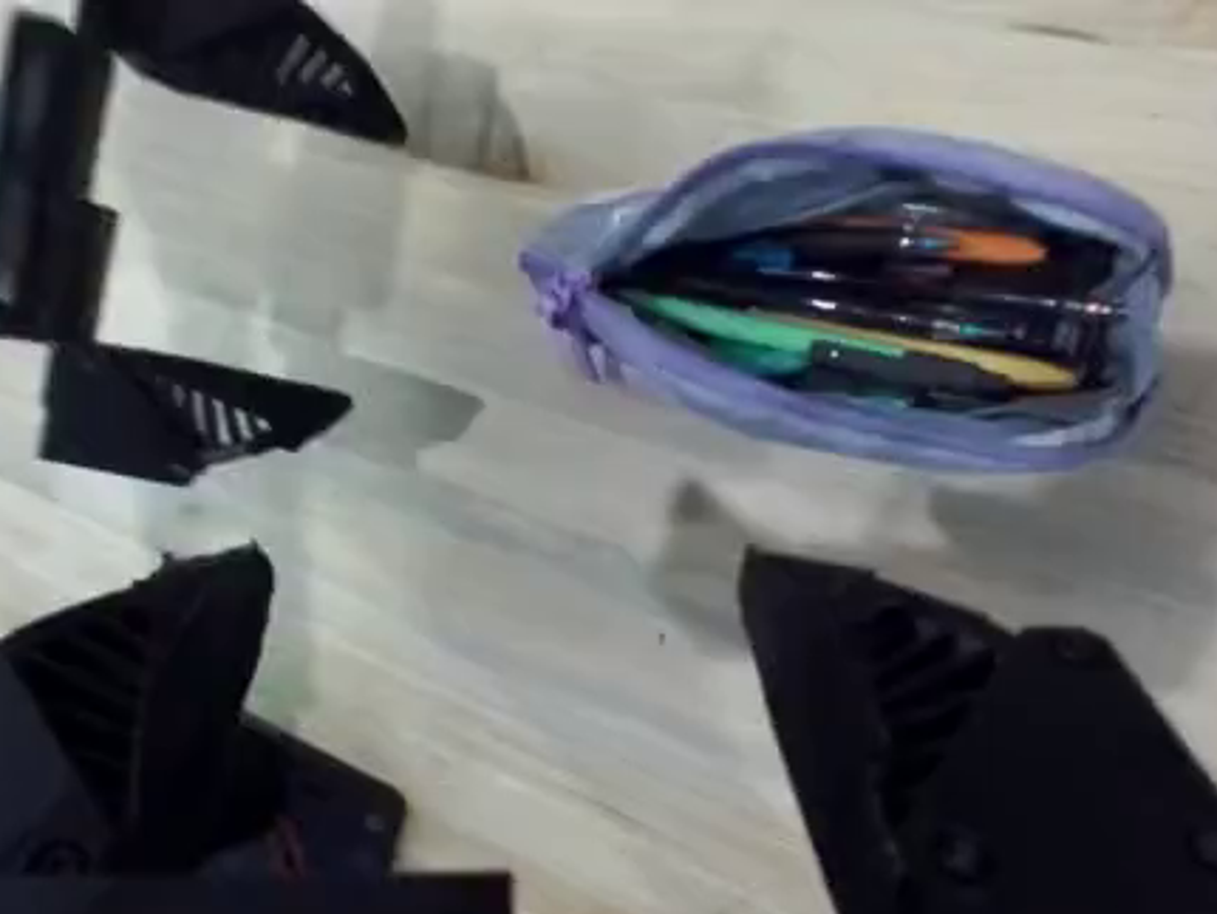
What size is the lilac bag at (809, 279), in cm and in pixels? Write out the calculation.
Physical size ≈ 20.6 cm
Endpoints: (540, 232), (1156, 341)
Size in pixels = √((1156 - 540)² + (341 - 232)²) = 626 px
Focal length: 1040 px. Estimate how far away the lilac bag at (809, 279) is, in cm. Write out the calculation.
Distance from the camera = focal length · physical size / size in pixels = 1040 · 20.6 / 626 = 34.2 cm
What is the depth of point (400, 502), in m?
0.49
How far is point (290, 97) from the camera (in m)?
0.35
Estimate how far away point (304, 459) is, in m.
0.51
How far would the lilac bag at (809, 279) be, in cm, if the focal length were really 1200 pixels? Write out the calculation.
Distance from the camera = focal length · physical size / size in pixels = 1200 · 20.6 / 626 = 39.5 cm
